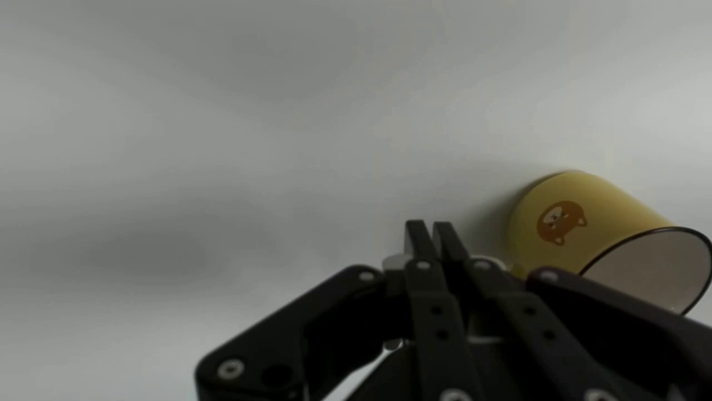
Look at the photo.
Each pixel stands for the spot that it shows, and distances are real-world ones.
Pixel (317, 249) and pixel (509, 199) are 144 mm apart.
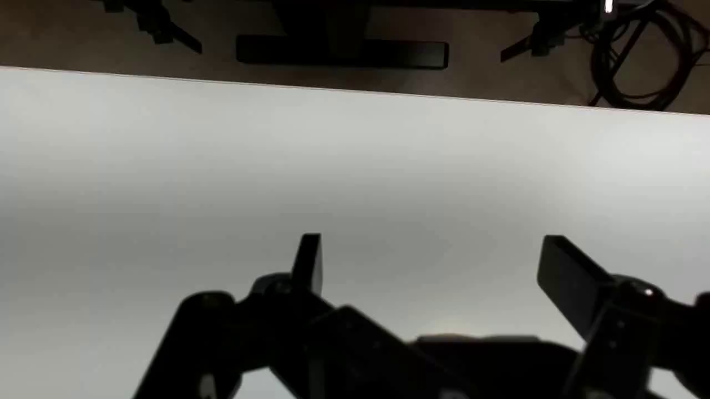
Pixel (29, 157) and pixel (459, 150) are 504 mm apart.
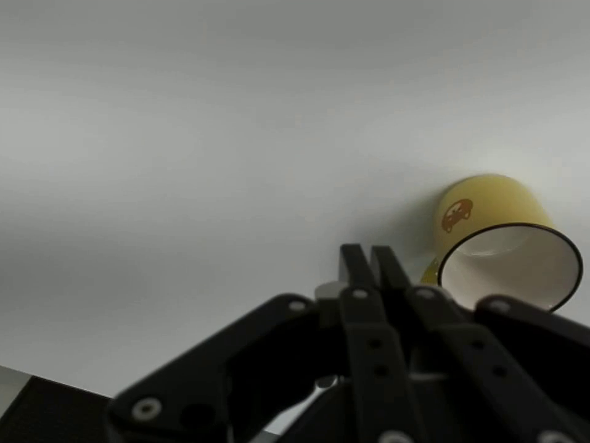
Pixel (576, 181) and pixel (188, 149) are 325 mm apart.
